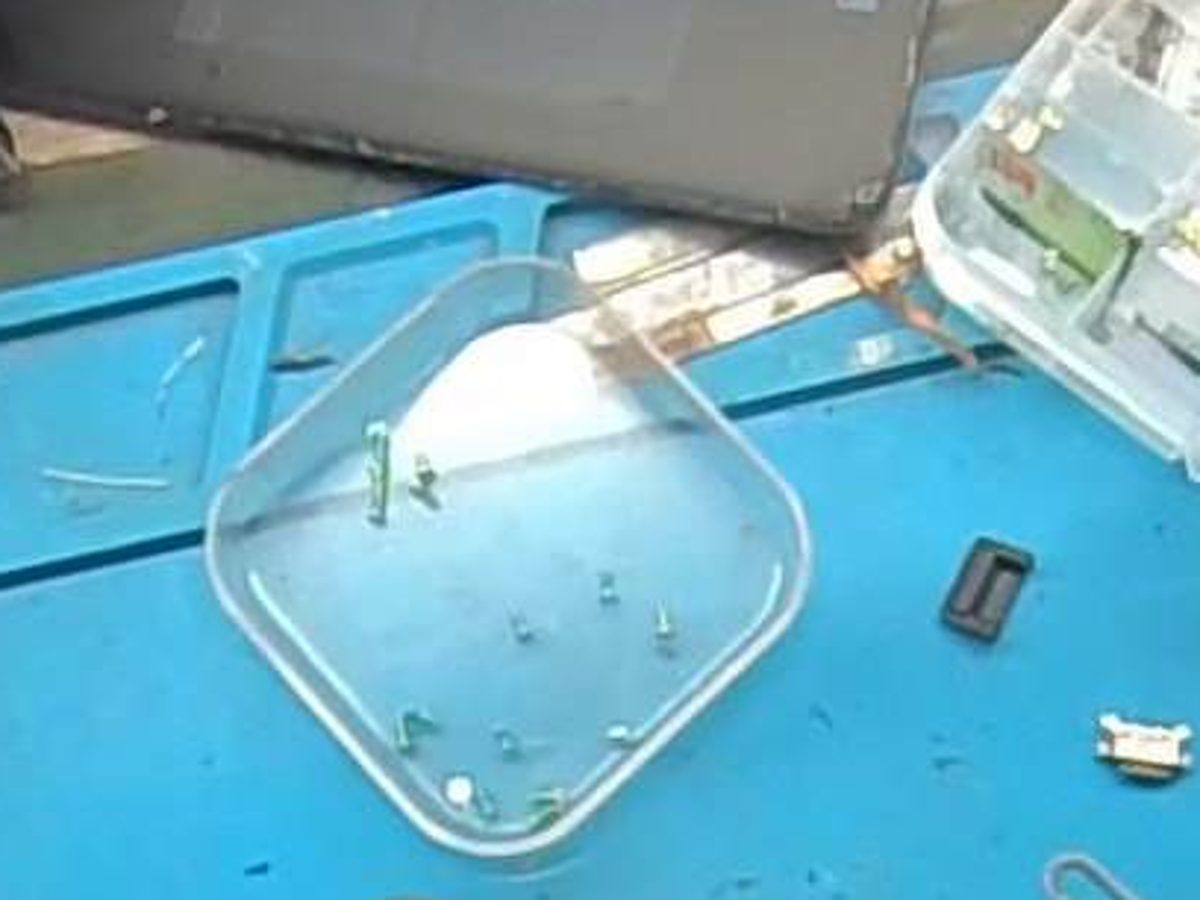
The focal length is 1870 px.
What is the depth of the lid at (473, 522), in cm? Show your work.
Edges: (325, 733), (700, 389)
True span ≈ 6.8 cm
Apparent span = √((700 - 325)² + (733 - 389)²) = 509 px
Distance = focal length · true span / apparent span = 1870 · 6.8 / 509 = 25.0 cm
